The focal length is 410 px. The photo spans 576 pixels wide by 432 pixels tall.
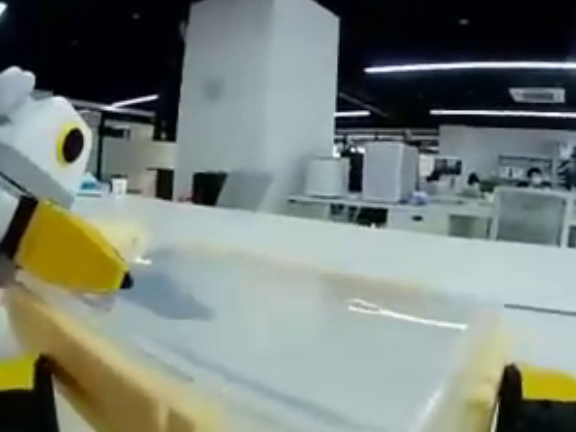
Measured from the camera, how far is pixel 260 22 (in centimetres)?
304.0

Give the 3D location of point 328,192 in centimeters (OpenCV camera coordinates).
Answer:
(28.8, -16.3, 287.6)

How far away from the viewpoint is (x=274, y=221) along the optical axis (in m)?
1.189

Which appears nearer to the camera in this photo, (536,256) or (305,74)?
(536,256)

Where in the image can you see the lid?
[305,363]

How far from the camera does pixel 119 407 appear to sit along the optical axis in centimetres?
8.7

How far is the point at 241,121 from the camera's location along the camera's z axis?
317.9 cm

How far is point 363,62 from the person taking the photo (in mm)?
5033

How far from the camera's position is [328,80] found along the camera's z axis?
3676 mm

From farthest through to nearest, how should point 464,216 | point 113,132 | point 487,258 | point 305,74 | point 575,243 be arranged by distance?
point 113,132, point 305,74, point 464,216, point 575,243, point 487,258

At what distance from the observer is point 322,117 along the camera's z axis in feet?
11.946

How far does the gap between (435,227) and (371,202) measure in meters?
0.435

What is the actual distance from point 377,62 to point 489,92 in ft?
5.342

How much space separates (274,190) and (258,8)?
1.515 metres

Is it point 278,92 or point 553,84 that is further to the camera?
point 553,84

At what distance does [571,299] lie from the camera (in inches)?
16.79

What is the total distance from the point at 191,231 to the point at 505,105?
17.864 ft

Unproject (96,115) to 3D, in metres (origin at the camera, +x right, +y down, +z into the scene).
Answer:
(-2.991, -1.539, 5.746)
